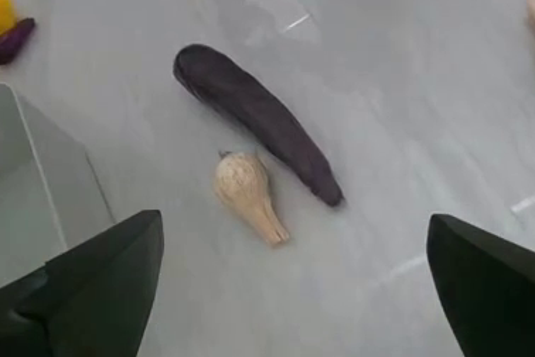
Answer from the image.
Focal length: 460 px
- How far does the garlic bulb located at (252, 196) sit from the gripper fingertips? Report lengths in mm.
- Approx. 182 mm.
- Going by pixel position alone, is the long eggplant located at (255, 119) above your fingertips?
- Yes.
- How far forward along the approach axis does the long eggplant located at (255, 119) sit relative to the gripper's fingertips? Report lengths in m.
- Approx. 0.201 m.
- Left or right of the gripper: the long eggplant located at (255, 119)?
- Left.
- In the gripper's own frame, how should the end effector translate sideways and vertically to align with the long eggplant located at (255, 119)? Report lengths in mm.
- 12 mm to the left, then 33 mm down.
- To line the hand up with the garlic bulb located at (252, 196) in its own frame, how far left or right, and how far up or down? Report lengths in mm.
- 13 mm to the left, then 73 mm down.
